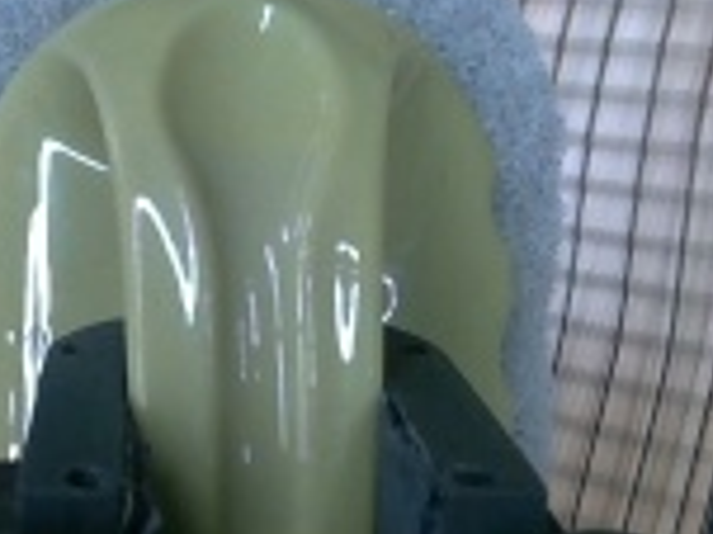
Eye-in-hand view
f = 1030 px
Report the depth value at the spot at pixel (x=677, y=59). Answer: 30.6 centimetres or so.
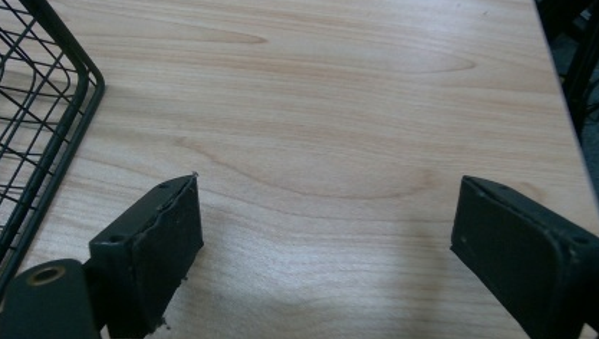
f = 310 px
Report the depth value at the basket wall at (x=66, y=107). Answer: 11.5 centimetres or so.
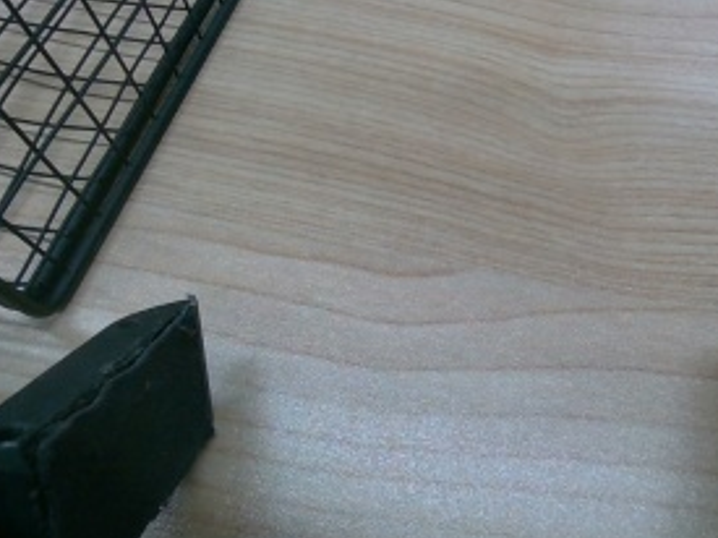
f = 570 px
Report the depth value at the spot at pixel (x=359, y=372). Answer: 10.1 centimetres or so.
